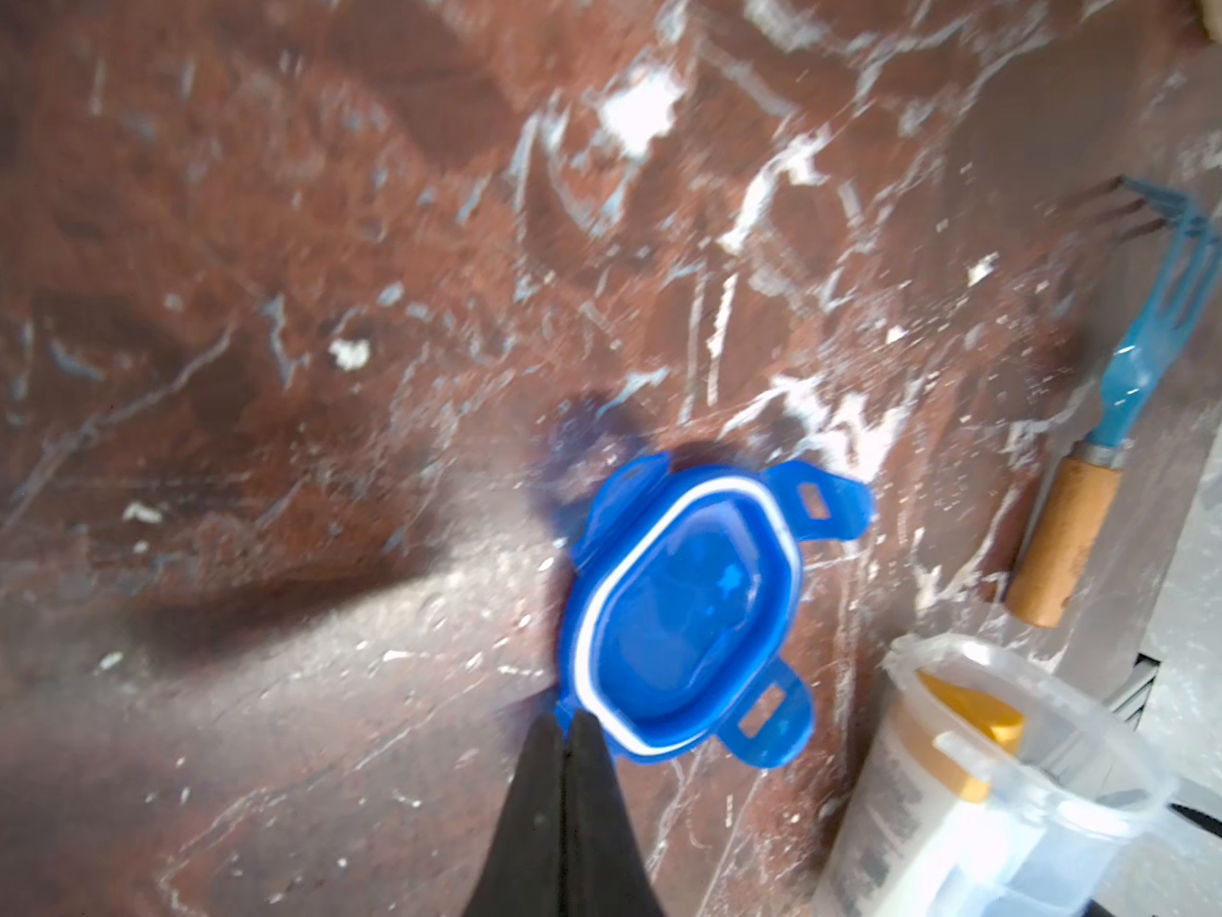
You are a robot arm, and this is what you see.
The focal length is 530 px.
Q1. Tell me: the wooden handle located at x=1083, y=491 or the blue lid located at x=686, y=554, which is nearer the camera? Answer in a sentence.
A1. I'd say the blue lid.

Q2. Actual length of the wooden handle located at x=1083, y=491, please. [cm] Tell me briefly.
A2. 7.9 centimetres, roughly.

Q3. Measure how far the wooden handle located at x=1083, y=491 and the blue lid located at x=686, y=554 are from each other. [cm] Tell me briefly.
A3. ~23.4 centimetres

